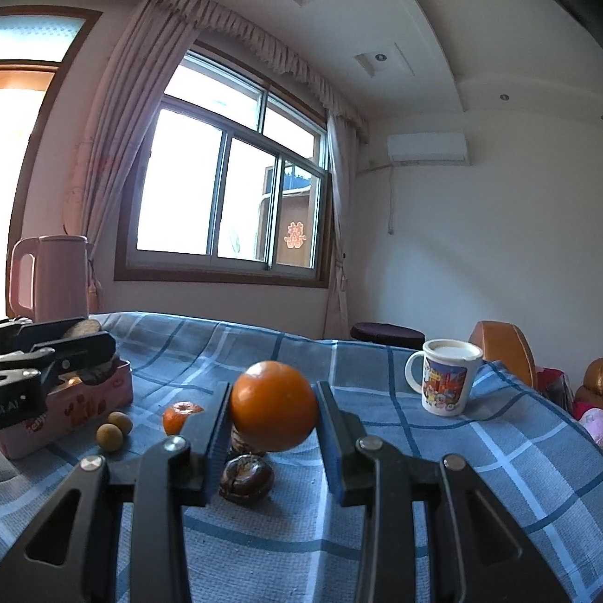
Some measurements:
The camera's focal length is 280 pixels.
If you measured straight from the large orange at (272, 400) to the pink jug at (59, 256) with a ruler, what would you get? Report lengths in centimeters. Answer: 56.2
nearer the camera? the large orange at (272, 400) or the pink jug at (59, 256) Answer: large orange
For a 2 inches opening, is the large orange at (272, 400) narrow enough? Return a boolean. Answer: true
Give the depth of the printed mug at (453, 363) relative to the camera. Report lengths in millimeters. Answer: 321
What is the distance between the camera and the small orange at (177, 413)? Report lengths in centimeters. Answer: 25.4
